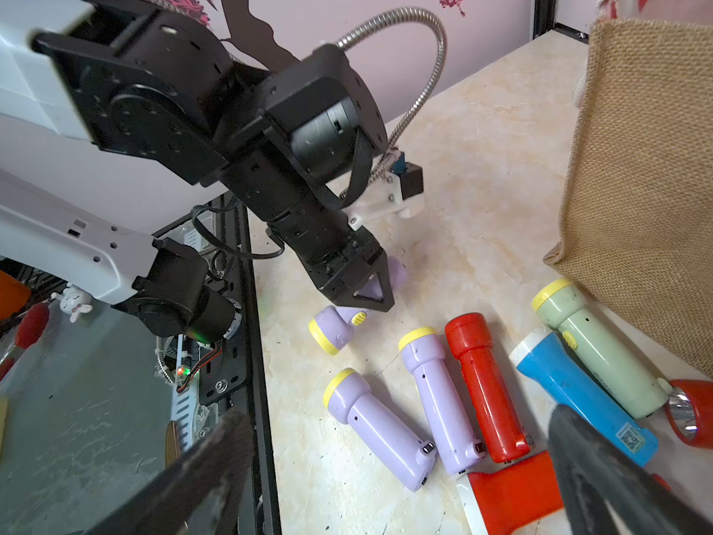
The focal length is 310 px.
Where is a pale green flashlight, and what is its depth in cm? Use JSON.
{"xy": [602, 355], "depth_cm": 27.0}
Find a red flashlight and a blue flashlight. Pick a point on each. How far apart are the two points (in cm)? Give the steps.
Red flashlight: at (486, 387), depth: about 28.1 cm
Blue flashlight: at (584, 396), depth: about 25.8 cm
Gap in the image plane: about 7.6 cm
Depth gap = 28.1 - 25.8 = 2.3 cm
Straight-line distance = sqrt(gap in the image plane^2 + depth gap^2) = sqrt(7.6^2 + 2.3^2) = 7.9 cm
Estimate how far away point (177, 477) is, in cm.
6.6
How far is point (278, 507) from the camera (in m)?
0.312
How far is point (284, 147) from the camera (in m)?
0.205
